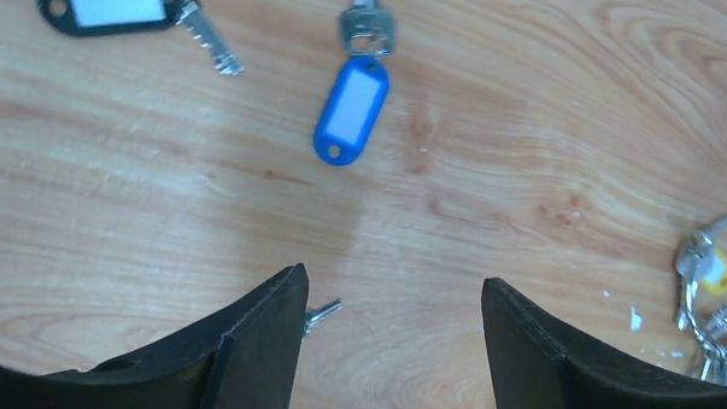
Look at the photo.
Give the distance from the end effector fingertips to the small screw seen at x=323, y=313. Use inches. Round it. -> 3 inches
how far r the fingers from the black-tagged key seen at x=103, y=0
Use inches. Round it. -> 6 inches
Going 2 inches along the direction the fingers point: short of the blue tag seen at x=352, y=114 still? Write 1 for yes and 0 for no. -> 1
Looking at the image, does the blue tag seen at x=352, y=114 sit to the right of the end effector? Write 1 for yes and 0 for no. -> 0
